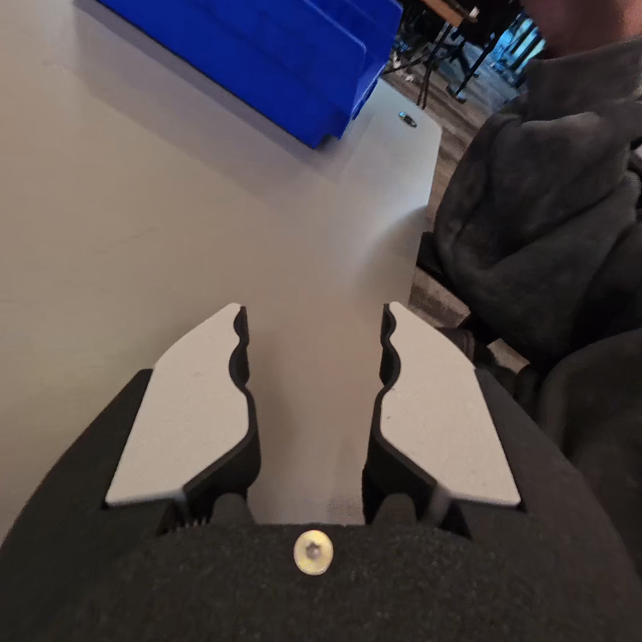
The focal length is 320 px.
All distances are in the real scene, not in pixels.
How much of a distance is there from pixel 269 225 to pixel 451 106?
12.137 ft

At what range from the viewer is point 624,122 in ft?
0.848

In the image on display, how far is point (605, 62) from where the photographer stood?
0.248 m

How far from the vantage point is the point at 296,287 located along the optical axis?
247mm

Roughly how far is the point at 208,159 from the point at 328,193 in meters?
0.115

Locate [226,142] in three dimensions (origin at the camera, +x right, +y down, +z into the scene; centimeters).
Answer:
(-8.6, -16.1, 29.4)

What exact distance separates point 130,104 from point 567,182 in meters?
0.384

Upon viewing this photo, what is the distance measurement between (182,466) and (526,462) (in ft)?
0.231

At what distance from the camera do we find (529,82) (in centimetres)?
28.3

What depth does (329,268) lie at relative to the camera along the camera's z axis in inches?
10.75

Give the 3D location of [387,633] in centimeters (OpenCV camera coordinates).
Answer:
(0.8, 4.0, 4.1)

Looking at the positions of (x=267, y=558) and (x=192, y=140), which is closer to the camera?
(x=267, y=558)

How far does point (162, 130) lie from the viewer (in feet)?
0.871

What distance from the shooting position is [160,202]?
0.229 metres

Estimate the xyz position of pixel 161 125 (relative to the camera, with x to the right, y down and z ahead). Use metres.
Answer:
(-0.132, -0.161, 0.267)

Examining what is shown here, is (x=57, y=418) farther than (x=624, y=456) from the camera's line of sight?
No

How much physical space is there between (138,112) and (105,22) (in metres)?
0.123

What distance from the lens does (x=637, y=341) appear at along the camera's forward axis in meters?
0.267

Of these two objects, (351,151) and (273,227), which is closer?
(273,227)

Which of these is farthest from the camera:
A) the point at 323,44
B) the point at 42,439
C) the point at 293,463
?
the point at 323,44

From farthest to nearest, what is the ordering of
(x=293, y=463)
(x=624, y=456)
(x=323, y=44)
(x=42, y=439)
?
(x=323, y=44), (x=624, y=456), (x=293, y=463), (x=42, y=439)

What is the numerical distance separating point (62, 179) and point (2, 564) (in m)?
0.232

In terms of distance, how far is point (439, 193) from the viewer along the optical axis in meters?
2.009
